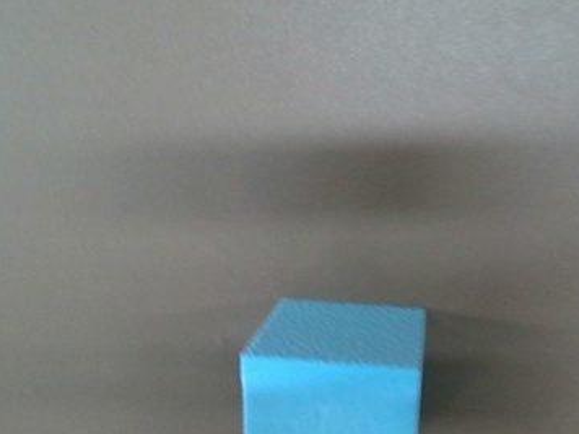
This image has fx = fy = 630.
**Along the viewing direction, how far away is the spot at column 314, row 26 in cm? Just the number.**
24

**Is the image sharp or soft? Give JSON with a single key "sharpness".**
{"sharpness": "soft"}

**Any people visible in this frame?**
No, there's nobody in view.

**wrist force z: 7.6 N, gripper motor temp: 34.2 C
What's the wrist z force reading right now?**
The wrist z force reads 7.6 N.

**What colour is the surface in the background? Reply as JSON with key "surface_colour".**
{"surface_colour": "grey-brown"}

